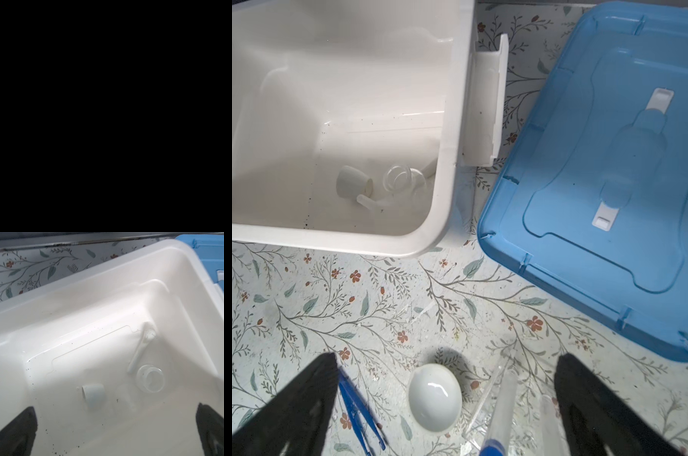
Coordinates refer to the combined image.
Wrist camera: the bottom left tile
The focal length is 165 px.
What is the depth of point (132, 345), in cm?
34.6
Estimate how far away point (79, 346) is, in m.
0.336
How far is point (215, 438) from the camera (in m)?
0.078
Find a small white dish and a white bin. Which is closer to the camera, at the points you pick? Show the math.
Small white dish: at (94, 395), depth ≈ 32.0 cm
White bin: at (61, 283), depth ≈ 18.7 cm
Depths: 18.7 < 32.0
Answer: white bin
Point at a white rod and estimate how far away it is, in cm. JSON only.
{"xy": [140, 349], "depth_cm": 34.0}
